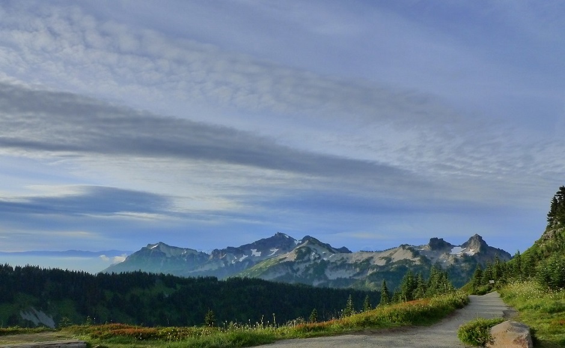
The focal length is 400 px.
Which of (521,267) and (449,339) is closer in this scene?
(449,339)

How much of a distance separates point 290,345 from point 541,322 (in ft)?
48.8

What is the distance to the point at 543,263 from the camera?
160 ft

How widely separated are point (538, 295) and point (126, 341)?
35311mm

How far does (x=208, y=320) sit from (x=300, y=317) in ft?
141

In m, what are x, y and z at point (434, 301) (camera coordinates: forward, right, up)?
(31.25, 11.86, -9.98)

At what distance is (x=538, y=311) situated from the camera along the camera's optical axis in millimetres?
26750

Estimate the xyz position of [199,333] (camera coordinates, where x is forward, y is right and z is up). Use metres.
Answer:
(24.30, -5.06, -9.74)

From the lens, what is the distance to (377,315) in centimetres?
2331

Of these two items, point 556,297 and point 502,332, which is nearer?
point 502,332

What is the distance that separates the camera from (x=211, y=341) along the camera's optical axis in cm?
1823

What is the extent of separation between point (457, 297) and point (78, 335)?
31.2 meters

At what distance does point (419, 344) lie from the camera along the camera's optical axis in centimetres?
1759

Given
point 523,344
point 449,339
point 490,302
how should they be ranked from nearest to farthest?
point 523,344, point 449,339, point 490,302

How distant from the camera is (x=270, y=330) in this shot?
2147 centimetres

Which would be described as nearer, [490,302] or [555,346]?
[555,346]

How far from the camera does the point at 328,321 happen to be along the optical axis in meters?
23.4

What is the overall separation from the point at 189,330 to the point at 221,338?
10.8 meters

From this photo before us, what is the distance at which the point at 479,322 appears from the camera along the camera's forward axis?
715 inches

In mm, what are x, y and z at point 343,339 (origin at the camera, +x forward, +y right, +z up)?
(18438, 2814, -7665)

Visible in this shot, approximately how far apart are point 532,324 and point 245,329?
1588 cm

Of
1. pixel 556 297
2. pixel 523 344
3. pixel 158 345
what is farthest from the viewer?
pixel 556 297

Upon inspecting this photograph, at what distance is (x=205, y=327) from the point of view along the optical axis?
2989 centimetres
